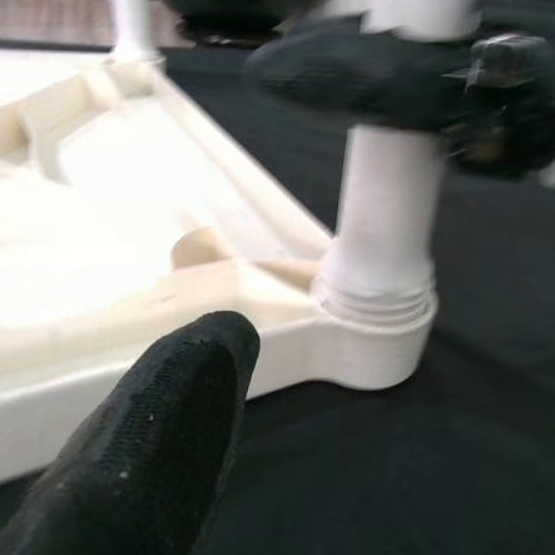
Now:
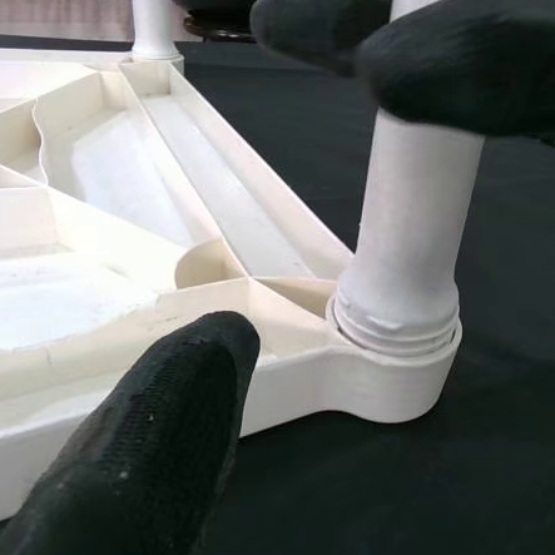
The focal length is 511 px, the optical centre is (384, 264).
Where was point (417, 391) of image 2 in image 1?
[397, 358]
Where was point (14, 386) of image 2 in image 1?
[22, 357]
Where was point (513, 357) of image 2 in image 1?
[489, 333]
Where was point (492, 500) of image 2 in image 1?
[466, 457]
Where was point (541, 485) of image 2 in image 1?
[512, 444]
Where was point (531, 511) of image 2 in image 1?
[502, 466]
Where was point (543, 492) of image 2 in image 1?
[513, 450]
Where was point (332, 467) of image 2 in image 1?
[318, 429]
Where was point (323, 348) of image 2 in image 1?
[309, 320]
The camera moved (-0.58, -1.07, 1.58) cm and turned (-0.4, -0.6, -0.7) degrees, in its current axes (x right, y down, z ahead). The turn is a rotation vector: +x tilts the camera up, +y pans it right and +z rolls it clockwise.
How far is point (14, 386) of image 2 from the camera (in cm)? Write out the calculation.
In image 1: (22, 357)
Lens distortion: too large to triangulate
Depth ≈ 17.5 cm
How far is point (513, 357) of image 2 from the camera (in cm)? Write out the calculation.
In image 1: (489, 333)
Lens distortion: small
Without the rotation = (489, 333) rotated by (0.4, 0.6, 0.7) degrees = (494, 331)
Shift in y = 331 - 357 = -26 px
Pixels from centre = 331 - 264 = 67 px
Depth = (focal length · move down - pixels from centre · move ahead) / shift = (511 · (-1.07) - 67 · 1.58) / (-26) = (-546.77 - 105.86) / (-26) = -652.63 / (-26) = 25.1 cm
